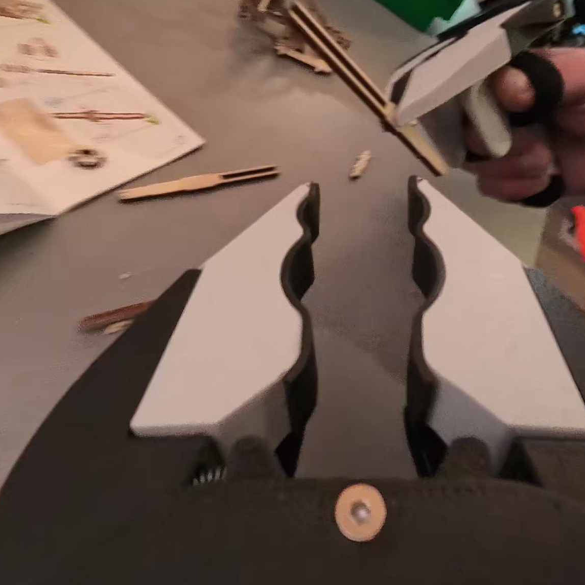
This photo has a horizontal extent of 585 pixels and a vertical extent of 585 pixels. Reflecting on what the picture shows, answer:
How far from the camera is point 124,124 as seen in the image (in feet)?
0.794

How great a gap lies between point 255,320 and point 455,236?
5.3 cm

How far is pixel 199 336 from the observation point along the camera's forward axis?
83 mm

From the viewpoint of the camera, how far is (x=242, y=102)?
0.282 m

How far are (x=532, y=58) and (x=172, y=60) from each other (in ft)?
0.753

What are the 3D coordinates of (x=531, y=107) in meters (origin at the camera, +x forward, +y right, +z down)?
(0.171, 0.115, -0.089)

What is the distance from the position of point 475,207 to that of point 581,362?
283mm

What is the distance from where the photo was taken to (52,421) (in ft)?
0.243

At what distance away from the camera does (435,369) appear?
0.231ft

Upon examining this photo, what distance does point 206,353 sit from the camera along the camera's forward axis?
0.080m

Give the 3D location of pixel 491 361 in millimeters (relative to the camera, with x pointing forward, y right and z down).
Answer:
(70, 35, 12)

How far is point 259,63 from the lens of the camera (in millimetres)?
305

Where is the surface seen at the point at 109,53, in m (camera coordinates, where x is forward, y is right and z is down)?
(0.262, -0.114, -0.153)

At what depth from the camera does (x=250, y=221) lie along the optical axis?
0.243 m

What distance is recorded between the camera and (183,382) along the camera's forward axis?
0.076 metres
